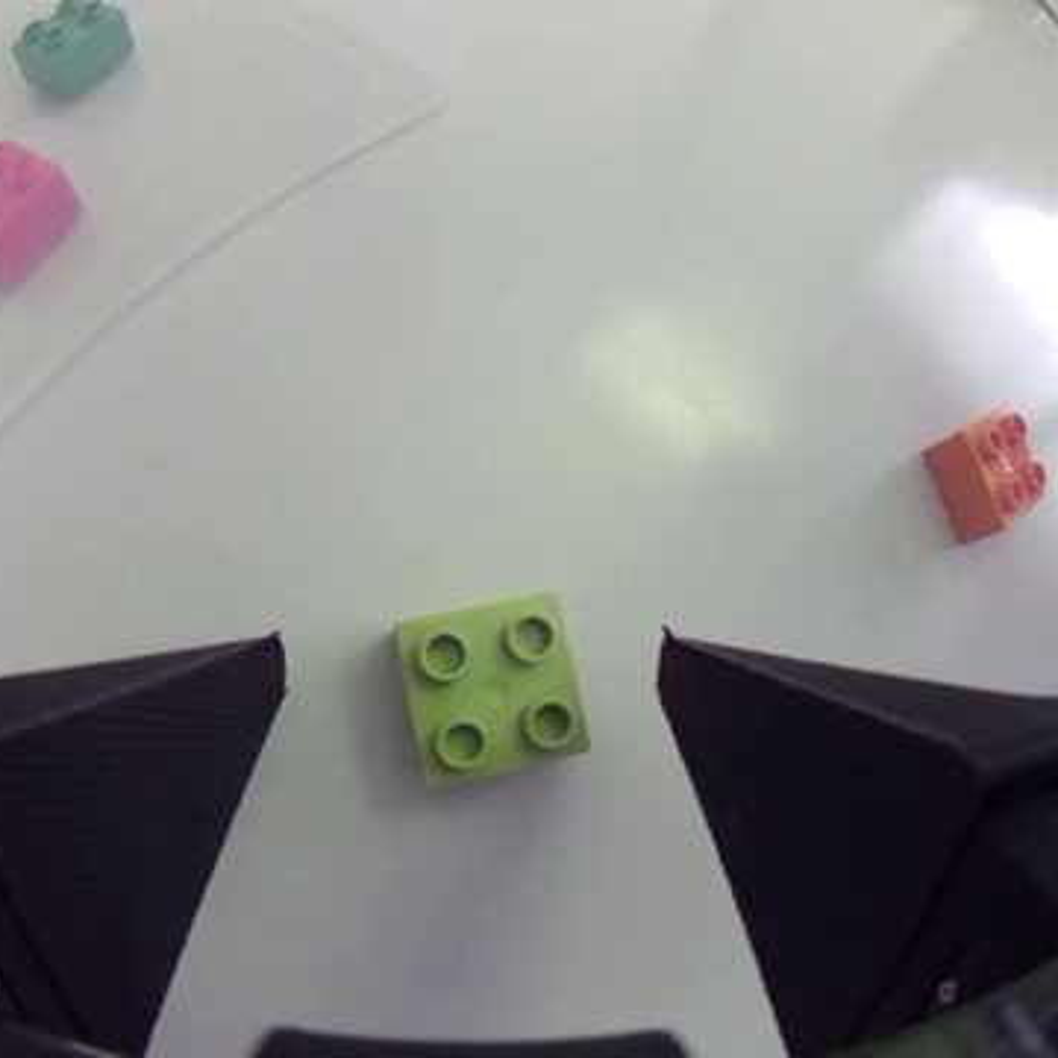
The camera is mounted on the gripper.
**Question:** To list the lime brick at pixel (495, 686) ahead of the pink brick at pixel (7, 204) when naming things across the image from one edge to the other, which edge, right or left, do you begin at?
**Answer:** Right

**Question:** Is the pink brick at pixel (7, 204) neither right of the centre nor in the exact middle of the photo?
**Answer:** Yes

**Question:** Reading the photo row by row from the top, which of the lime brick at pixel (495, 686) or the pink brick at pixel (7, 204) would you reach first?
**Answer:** The pink brick

